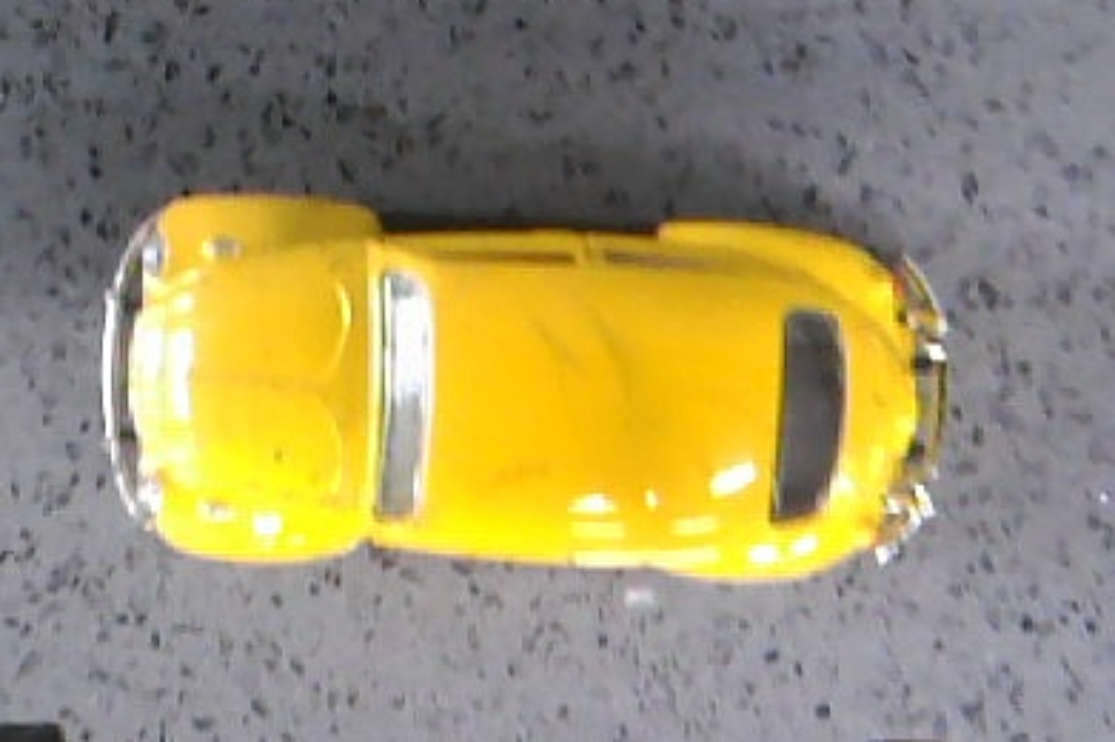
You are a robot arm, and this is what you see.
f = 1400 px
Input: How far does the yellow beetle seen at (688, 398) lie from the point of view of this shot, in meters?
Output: Approximately 0.165 meters.
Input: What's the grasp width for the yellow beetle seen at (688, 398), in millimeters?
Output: Something like 42 millimeters.
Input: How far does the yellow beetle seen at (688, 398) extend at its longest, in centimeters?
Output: Probably 11.4 centimeters.
